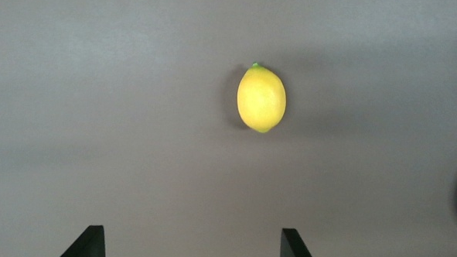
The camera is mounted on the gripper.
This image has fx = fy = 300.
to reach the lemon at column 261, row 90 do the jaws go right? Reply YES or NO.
YES
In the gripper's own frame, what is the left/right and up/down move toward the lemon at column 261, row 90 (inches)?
Move the gripper 2.9 inches right and 3.6 inches up.
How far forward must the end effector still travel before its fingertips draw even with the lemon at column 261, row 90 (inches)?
The lemon at column 261, row 90 is 9.0 inches ahead.
